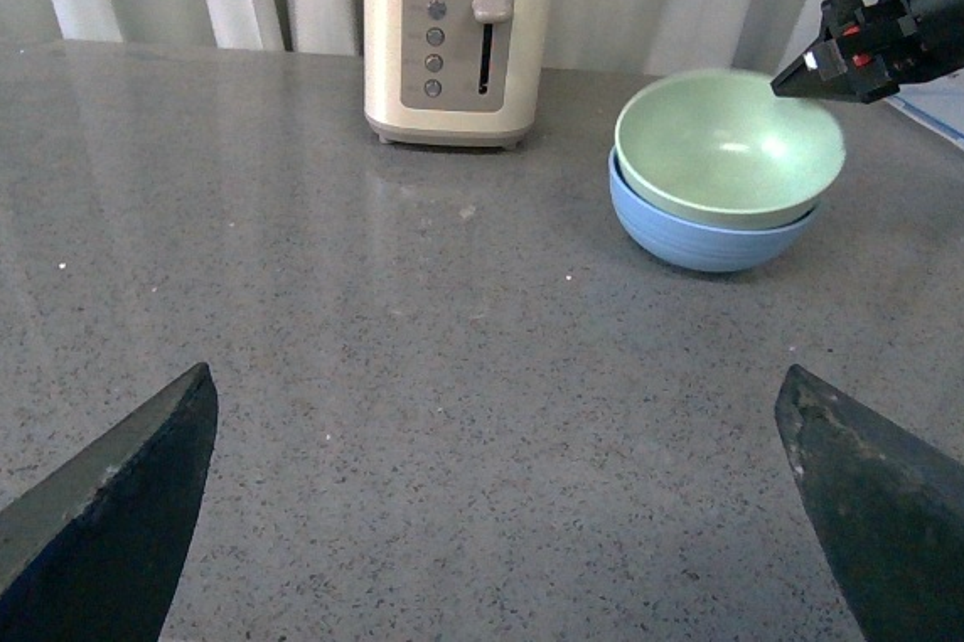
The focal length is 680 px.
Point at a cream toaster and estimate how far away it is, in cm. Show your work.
Pixel: (459, 19)
Endpoints: (365, 16), (547, 23)
Size in pixels = √((547 − 365)² + (23 − 16)²) = 182 px
Real size ≈ 14.4 cm
Depth = focal length × real size / size in pixels = 680 × 14.4 / 182 = 53.8 cm
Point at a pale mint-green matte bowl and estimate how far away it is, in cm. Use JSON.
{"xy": [728, 149], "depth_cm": 49.3}
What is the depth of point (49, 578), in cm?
6.3
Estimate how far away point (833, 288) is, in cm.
43.6
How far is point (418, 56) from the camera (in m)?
0.53
